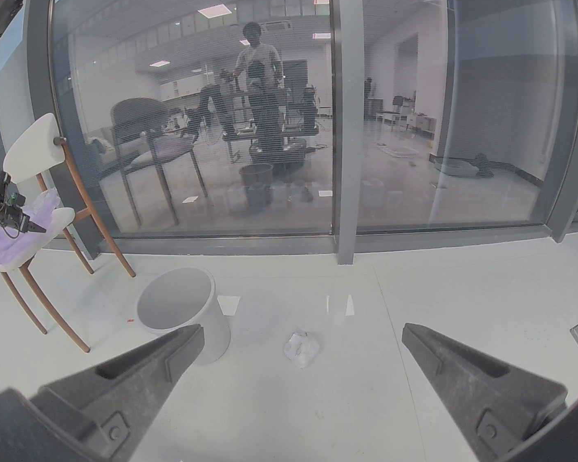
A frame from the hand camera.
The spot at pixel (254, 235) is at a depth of 0.993 m.
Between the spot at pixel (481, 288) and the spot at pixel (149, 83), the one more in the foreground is the spot at pixel (481, 288).
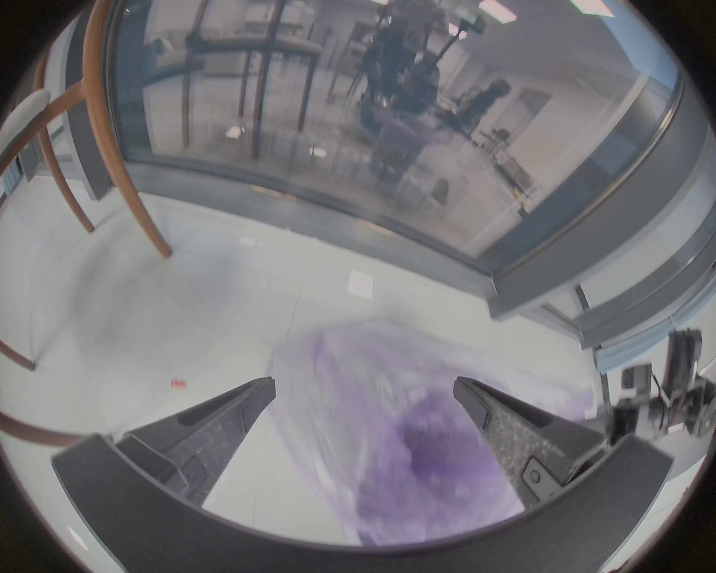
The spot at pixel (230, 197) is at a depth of 0.415 m.
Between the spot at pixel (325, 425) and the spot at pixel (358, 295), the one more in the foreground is the spot at pixel (325, 425).
